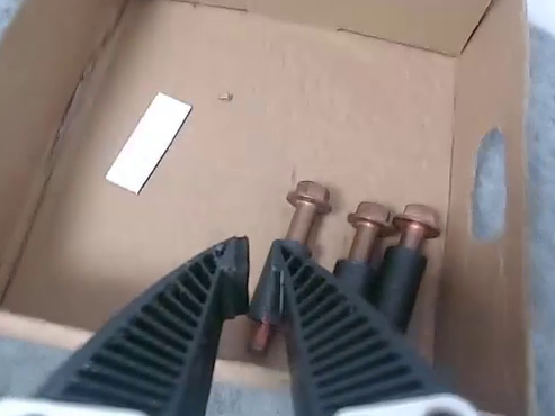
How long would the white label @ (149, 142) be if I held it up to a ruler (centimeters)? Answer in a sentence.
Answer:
Along its longest axis, the white label @ (149, 142) measures 5.1 centimeters.
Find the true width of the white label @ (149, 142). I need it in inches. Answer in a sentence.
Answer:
Edge to edge, the white label @ (149, 142) spans 0.8 inches.
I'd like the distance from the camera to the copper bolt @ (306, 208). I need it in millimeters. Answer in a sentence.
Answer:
From the lens, the copper bolt @ (306, 208) is about 224 millimeters away.
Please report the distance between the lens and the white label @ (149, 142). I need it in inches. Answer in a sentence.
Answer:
The z-distance from the camera to the white label @ (149, 142) is 9.4 inches.
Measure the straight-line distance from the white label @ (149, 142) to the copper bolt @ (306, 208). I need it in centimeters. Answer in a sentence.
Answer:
The straight-line distance between the white label @ (149, 142) and the copper bolt @ (306, 208) is 8.1 centimeters.
